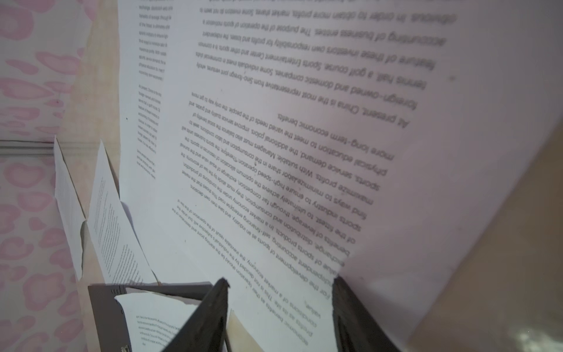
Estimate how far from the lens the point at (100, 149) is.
30.1 cm
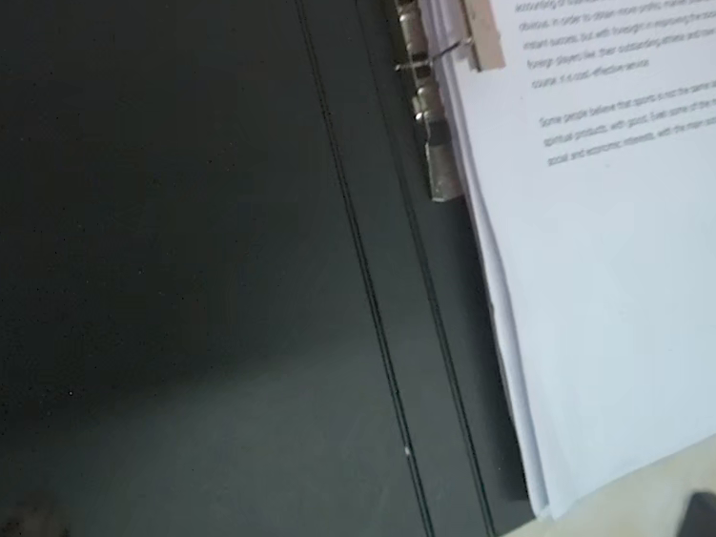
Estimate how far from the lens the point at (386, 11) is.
20.1 cm
